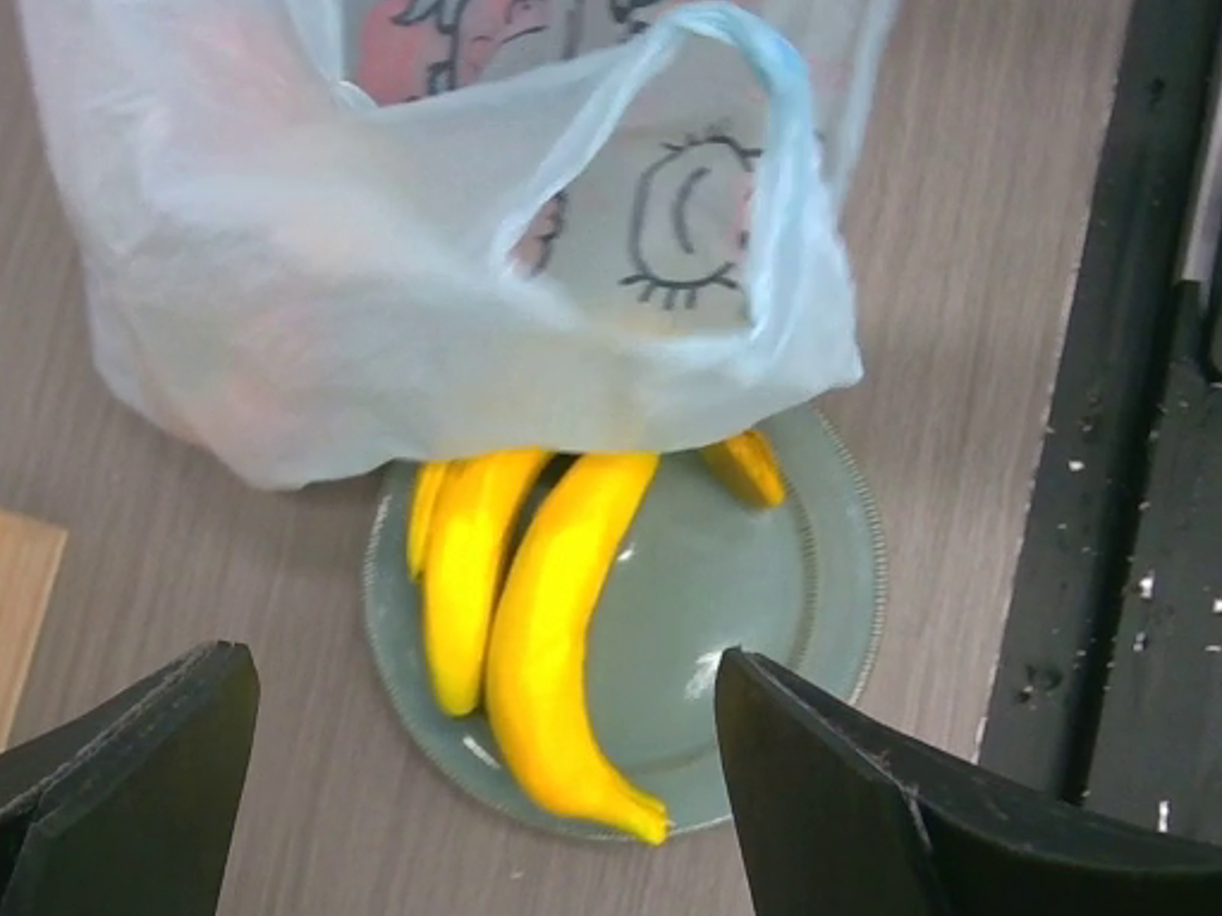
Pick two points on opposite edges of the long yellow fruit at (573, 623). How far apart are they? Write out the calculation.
Actual size ≈ 13.0 cm
Opposite edges: (569, 470), (579, 817)
Size in pixels = √((579 − 569)² + (817 − 470)²) = 347 px
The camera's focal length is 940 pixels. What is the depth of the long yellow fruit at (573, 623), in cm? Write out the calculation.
Depth = focal length × actual size / size in pixels = 940 × 13.0 / 347 = 35.2 cm
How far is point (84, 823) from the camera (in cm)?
8.7
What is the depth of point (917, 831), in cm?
8.0
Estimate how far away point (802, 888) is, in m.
0.108
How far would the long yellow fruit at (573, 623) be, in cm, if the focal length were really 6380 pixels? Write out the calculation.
Depth = focal length × actual size / size in pixels = 6380 × 13.0 / 347 = 239.0 cm
